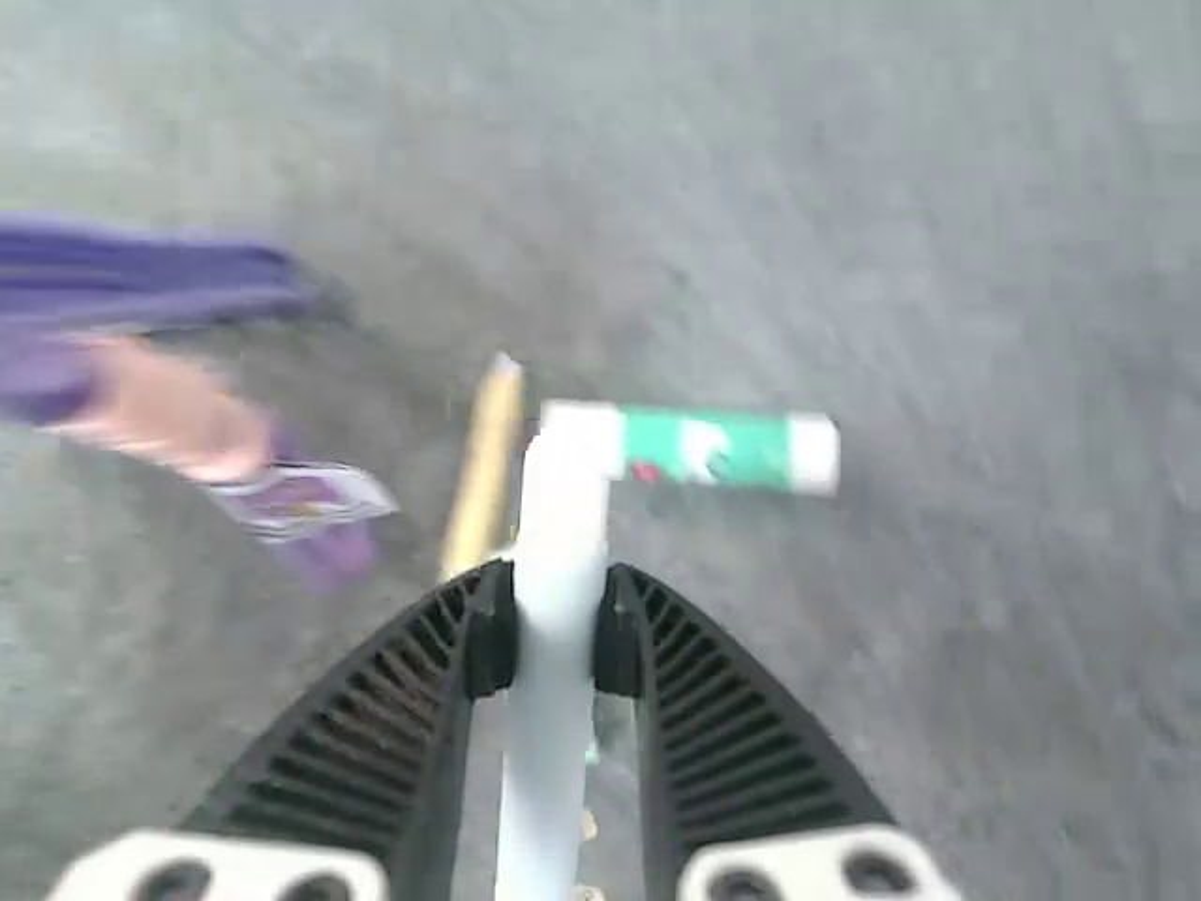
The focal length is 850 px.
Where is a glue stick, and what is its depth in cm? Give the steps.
Location: (732, 449)
Edges: (688, 482), (692, 410)
Size in the image = √((692 - 688)² + (482 - 410)²) = 72 px
Actual size ≈ 2.1 cm
Distance from the camera = focal length × actual size / size in the image = 850 × 2.1 / 72 = 24.8 cm
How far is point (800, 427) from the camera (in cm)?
23.4
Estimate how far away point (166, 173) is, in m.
0.30
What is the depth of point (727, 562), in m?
0.24
